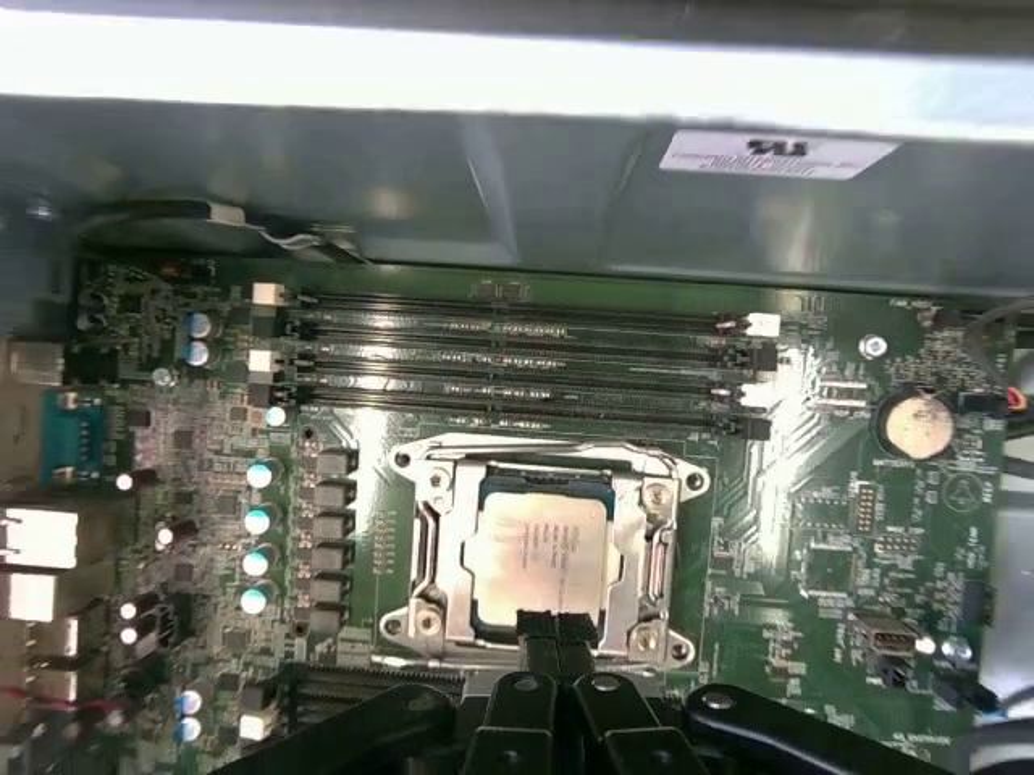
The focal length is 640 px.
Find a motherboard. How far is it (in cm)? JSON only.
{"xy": [361, 464], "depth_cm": 21.2}
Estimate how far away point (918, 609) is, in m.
0.21
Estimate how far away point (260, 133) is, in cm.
11.0
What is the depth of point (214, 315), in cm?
21.1
